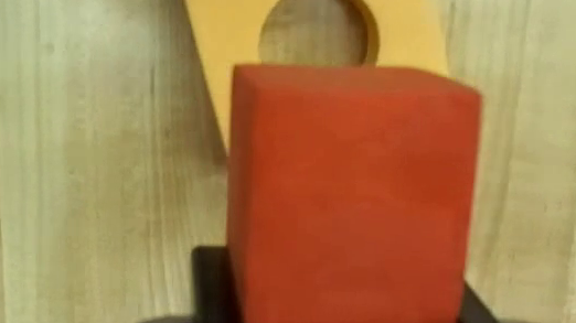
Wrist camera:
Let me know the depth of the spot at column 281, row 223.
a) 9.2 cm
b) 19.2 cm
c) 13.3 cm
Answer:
c
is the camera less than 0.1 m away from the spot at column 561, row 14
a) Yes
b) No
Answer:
b
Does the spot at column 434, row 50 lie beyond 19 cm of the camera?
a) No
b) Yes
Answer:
b
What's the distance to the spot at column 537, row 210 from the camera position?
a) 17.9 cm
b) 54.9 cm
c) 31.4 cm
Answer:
c
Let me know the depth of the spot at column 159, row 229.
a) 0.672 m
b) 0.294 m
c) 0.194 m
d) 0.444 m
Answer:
b
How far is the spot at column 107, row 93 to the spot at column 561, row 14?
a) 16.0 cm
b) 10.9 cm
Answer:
a
